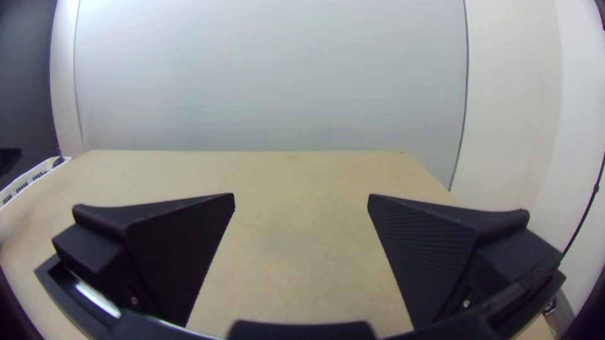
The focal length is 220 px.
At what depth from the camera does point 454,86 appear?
1.968ft

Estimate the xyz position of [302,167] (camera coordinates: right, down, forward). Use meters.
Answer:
(-0.002, 0.051, 0.479)

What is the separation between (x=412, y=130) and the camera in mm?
659

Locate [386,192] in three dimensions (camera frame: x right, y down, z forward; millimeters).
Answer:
(149, 86, 363)

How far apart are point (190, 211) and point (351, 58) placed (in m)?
0.630

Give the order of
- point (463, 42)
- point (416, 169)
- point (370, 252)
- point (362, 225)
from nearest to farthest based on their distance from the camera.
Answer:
1. point (370, 252)
2. point (362, 225)
3. point (416, 169)
4. point (463, 42)

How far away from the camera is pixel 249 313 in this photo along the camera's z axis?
15.6 cm

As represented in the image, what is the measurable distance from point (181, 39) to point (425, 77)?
82.2 centimetres

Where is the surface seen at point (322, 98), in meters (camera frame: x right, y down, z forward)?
(0.058, -0.139, 0.644)

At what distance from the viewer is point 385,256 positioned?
22.2 cm

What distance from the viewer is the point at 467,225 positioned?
0.042 m

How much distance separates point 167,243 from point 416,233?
83 millimetres

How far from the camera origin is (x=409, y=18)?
1.775ft

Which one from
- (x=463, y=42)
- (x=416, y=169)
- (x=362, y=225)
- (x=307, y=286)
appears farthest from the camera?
(x=463, y=42)

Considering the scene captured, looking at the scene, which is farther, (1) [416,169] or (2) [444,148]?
(2) [444,148]

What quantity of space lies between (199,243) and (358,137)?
648 millimetres

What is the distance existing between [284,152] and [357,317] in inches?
17.52

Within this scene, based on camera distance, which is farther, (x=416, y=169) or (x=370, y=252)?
(x=416, y=169)

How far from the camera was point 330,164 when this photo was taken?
0.489 meters

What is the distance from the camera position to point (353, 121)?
2.170 feet

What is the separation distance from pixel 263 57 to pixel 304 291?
60.5 cm

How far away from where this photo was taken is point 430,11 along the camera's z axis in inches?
20.59

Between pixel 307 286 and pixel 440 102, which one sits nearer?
pixel 307 286
